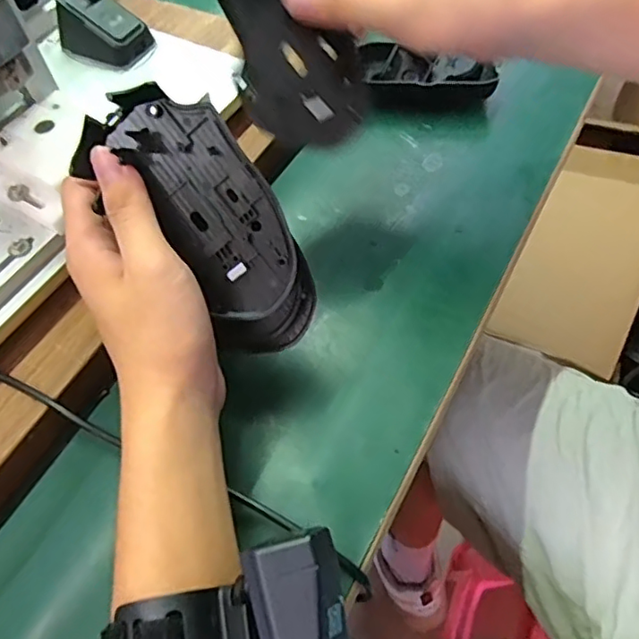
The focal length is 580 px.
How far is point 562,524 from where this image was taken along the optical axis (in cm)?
45.1

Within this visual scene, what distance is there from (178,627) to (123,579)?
3.1 cm

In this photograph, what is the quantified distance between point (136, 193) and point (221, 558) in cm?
16.4

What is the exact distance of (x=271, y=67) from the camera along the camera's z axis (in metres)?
0.310

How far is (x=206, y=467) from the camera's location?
25.7cm

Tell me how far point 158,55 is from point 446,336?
0.299 metres

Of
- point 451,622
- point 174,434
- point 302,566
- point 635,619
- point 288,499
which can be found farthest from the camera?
point 451,622

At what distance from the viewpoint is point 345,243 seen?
392 millimetres

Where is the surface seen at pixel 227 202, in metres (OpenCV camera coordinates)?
(-0.043, -0.055, 0.271)

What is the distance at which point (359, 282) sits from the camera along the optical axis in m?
0.378

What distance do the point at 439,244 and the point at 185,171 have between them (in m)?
0.189

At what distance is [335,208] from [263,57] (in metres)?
0.125

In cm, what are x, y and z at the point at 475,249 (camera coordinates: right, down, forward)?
(10.5, -4.7, 38.7)

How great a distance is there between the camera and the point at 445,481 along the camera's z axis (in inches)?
20.99

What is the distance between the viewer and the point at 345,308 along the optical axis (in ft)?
1.205

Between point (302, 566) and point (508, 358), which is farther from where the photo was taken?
point (508, 358)

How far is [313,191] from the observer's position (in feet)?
1.356

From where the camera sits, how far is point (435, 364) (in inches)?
13.62

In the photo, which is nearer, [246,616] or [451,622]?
[246,616]

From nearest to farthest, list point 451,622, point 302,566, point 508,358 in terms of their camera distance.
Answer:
point 302,566, point 508,358, point 451,622

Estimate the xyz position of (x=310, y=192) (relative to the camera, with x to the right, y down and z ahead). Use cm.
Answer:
(-0.6, -9.1, 41.3)

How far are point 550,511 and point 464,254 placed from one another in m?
0.223

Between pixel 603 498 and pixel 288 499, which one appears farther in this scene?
pixel 603 498
